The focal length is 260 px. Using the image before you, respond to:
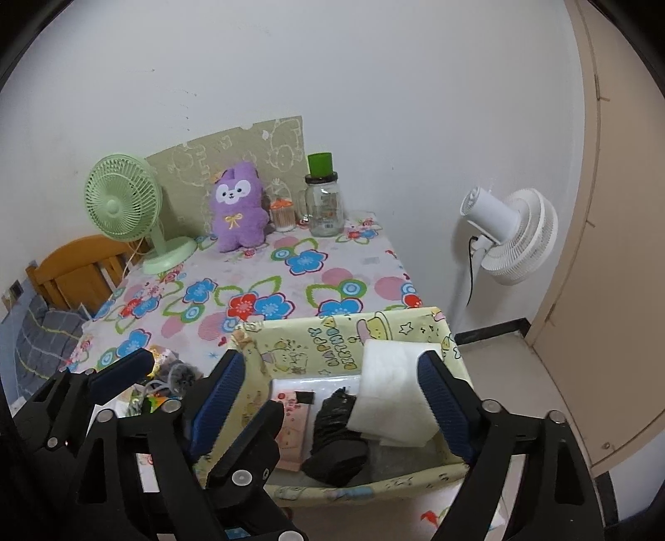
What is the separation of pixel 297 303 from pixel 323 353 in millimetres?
170

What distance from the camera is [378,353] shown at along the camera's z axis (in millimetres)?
225

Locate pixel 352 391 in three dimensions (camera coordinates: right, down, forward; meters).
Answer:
(0.024, 0.115, 0.260)

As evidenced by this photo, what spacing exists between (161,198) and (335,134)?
0.454 metres

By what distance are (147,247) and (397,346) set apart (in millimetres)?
832

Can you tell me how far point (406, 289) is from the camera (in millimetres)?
412

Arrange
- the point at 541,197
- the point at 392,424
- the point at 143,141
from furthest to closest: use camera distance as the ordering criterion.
the point at 143,141
the point at 541,197
the point at 392,424

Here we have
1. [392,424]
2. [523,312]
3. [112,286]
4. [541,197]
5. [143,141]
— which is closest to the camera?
[392,424]

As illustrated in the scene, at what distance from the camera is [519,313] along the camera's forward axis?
3.439 feet

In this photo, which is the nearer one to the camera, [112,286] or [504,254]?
[504,254]

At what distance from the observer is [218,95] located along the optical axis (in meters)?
0.474

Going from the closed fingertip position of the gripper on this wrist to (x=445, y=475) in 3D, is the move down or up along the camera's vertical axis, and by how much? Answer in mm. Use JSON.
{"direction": "down", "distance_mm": 77}

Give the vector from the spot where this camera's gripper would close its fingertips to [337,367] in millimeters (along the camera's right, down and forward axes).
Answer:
(6, 50, 132)

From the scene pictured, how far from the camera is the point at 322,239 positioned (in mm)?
580

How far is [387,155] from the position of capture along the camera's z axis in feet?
2.013

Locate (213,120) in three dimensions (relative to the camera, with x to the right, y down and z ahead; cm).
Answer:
(-30.3, -42.8, 51.6)

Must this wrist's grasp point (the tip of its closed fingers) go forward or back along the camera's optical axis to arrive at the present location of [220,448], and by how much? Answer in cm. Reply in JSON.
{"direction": "forward", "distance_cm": 2.2}

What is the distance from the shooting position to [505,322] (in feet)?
3.526

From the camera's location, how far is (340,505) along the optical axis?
10.9cm

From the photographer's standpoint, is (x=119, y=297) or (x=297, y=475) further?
(x=119, y=297)

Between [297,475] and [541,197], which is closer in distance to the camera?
[297,475]

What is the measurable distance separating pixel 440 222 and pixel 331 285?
1.641 feet

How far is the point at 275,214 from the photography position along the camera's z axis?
606mm

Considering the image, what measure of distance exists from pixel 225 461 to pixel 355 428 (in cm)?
15.3

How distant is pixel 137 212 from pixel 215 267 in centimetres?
22.9

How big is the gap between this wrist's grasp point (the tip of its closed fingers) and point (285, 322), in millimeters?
112

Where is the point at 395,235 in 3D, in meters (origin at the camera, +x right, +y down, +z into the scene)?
(0.200, -0.153, 0.758)
